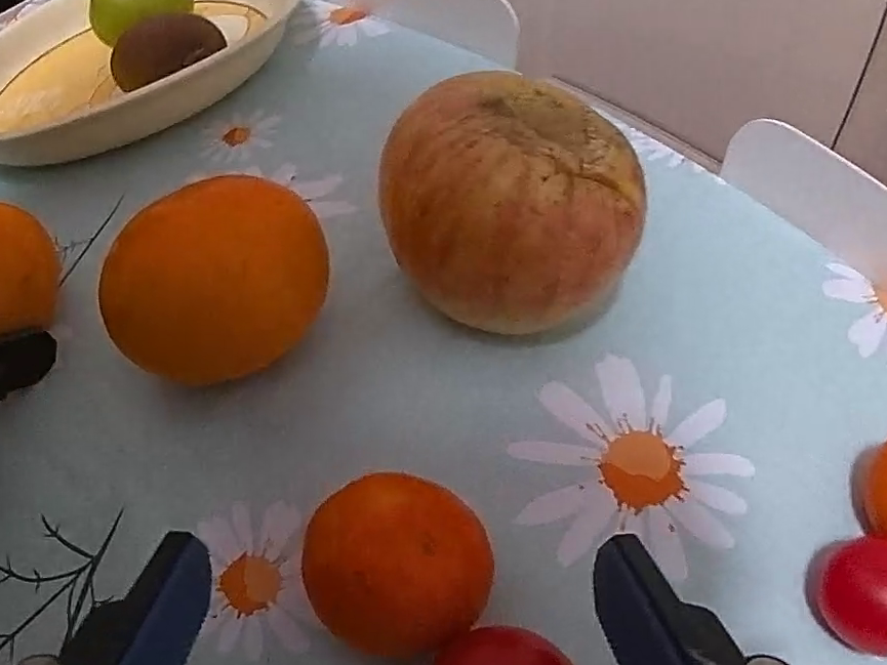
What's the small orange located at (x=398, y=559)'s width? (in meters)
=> Around 0.037 meters, I'd say.
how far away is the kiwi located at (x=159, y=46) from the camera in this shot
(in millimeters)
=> Close to 221 millimeters.
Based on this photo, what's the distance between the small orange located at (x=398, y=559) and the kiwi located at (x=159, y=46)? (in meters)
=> I'd say 0.226 meters.
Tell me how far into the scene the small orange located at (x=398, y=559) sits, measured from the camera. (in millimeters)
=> 113 millimeters from the camera.
